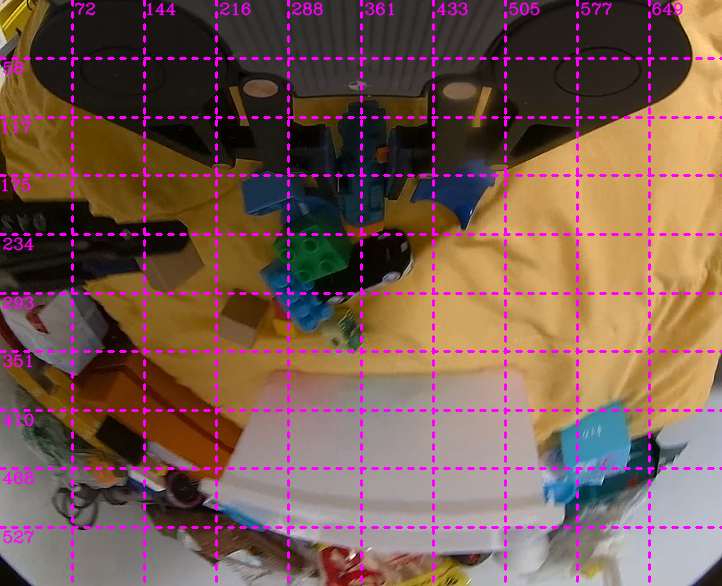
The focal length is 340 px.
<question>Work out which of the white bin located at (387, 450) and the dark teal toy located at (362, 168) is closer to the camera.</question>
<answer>The dark teal toy.</answer>
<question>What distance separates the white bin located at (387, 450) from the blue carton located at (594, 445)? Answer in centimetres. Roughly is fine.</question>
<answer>Approx. 23 centimeters.</answer>
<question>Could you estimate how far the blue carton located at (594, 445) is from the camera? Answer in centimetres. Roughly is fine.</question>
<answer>Approx. 25 centimeters.</answer>
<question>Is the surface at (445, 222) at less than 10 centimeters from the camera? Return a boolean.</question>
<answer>False</answer>
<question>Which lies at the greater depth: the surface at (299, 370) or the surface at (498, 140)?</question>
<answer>The surface at (299, 370).</answer>
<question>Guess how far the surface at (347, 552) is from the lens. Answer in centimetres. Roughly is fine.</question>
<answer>Approx. 38 centimeters.</answer>
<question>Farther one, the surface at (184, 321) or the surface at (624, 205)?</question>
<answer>The surface at (184, 321).</answer>
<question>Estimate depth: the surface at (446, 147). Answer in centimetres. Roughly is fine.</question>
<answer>Approx. 9 centimeters.</answer>
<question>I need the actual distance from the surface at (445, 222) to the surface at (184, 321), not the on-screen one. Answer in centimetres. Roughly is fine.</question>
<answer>Approx. 23 centimeters.</answer>
